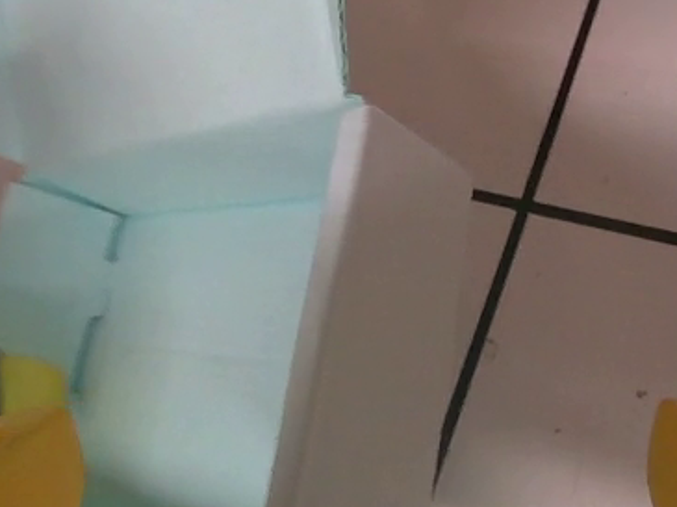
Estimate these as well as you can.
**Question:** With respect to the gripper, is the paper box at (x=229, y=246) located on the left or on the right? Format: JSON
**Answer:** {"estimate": "left"}

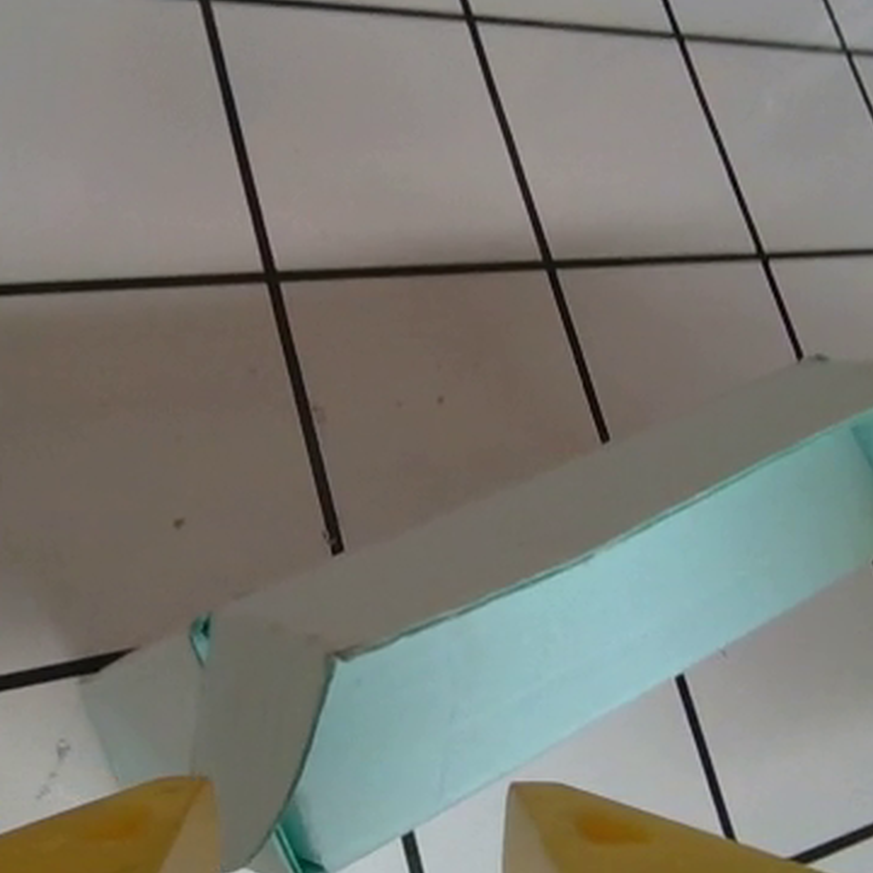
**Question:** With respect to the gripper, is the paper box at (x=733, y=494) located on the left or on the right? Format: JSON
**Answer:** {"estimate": "right"}

